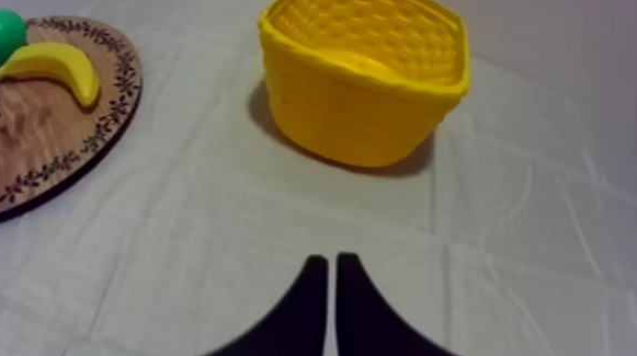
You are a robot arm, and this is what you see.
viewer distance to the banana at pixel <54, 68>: 34 cm
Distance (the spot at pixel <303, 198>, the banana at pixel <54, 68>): 27 cm
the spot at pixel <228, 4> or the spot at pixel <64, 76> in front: The spot at pixel <64, 76>
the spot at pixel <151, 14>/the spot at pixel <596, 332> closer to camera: The spot at pixel <596, 332>
